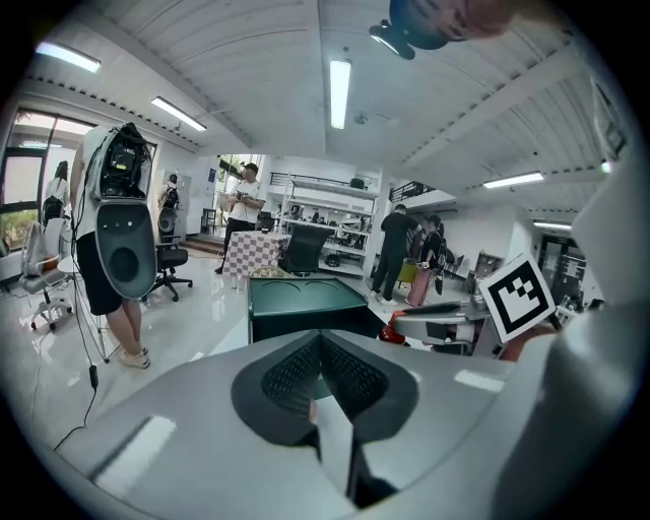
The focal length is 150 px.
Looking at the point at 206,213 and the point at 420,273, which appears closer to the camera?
the point at 420,273

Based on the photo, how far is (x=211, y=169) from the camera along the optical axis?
156.97 inches

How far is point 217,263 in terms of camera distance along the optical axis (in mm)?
2720

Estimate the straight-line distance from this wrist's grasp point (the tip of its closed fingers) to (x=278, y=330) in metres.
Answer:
0.18

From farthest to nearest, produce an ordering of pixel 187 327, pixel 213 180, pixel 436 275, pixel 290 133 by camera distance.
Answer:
1. pixel 213 180
2. pixel 290 133
3. pixel 436 275
4. pixel 187 327

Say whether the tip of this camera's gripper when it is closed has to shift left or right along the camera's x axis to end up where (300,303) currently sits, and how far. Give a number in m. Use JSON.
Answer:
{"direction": "left", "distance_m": 0.051}

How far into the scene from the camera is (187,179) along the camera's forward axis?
3024 mm

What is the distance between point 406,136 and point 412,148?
1.371 feet

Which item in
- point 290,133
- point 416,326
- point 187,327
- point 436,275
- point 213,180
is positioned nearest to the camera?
point 416,326

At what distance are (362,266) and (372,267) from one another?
27.3cm

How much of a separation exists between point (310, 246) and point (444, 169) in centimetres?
358.3

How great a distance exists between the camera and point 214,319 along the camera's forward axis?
4.287ft

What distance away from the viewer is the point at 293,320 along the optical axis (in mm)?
255

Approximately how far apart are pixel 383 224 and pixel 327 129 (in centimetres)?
213.6

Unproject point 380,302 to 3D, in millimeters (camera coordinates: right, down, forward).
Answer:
(938, 724, 2366)

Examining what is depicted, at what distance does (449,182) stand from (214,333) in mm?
5525

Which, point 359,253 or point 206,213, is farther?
point 206,213

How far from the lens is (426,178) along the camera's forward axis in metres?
3.22

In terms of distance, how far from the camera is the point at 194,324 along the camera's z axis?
1.15 m

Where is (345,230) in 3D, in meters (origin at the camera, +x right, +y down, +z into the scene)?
(0.463, -0.562, 3.039)

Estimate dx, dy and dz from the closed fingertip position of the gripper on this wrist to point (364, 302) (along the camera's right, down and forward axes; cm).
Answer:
(8.4, 4.6, 21.9)

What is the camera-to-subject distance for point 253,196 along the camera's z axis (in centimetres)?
204.4

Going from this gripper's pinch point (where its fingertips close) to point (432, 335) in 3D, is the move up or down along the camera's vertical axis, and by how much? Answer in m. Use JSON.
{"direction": "down", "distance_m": 0.038}

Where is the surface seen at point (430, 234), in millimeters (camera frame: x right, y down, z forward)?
(1776, -394, 2229)

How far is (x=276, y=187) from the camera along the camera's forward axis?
19.769 ft

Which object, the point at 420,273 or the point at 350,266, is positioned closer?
the point at 420,273

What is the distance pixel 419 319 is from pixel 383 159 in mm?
4119
